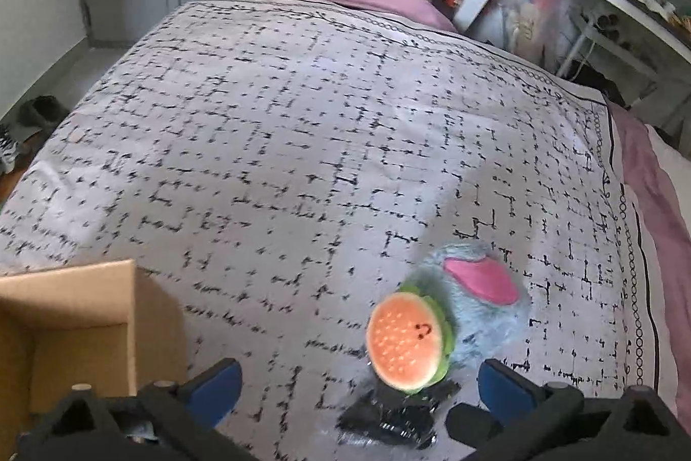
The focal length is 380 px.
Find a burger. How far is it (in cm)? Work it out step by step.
Pixel: (408, 339)
Edges: (386, 297), (430, 384)
Size in the image = √((430 − 386)² + (384 − 297)²) = 97 px
Actual size ≈ 5.9 cm
Distance = focal length × actual size ÷ size in the image = 380 × 5.9 ÷ 97 = 23.1 cm
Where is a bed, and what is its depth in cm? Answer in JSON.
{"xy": [289, 135], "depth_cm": 36.5}
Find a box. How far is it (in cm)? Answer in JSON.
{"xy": [55, 318], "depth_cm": 21.1}
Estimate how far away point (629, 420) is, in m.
0.07
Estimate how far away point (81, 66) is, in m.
1.02
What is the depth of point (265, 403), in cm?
24.9
